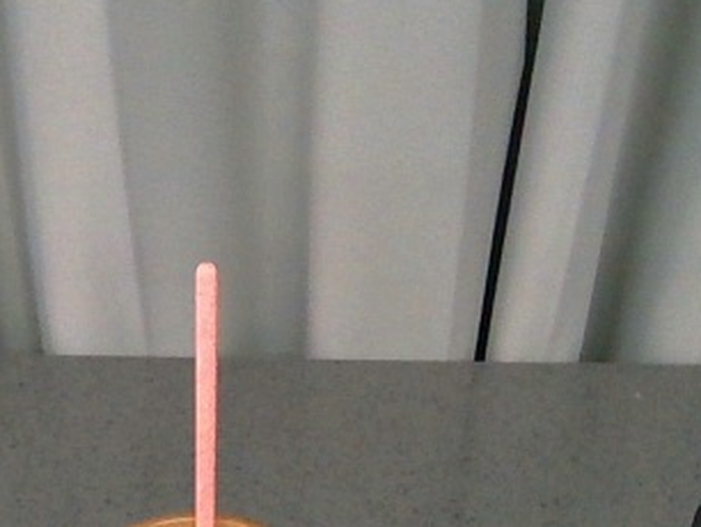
### How far does the camera sit from pixel (477, 447), in centimeters? Number only.
57.1

### How far away from the viewer does pixel (649, 195) sit, in centimeters? Number only.
65.7

### How far into the scene is pixel (104, 395), counting from the camera, in centimeters? Number only.
59.1

### What is the direct line distance between pixel (548, 434) and pixel (649, 195), in centimeters? Number only.
18.4

### Checking: how far is pixel (312, 221) from my camera right now, in centimeters? Number only.
61.0

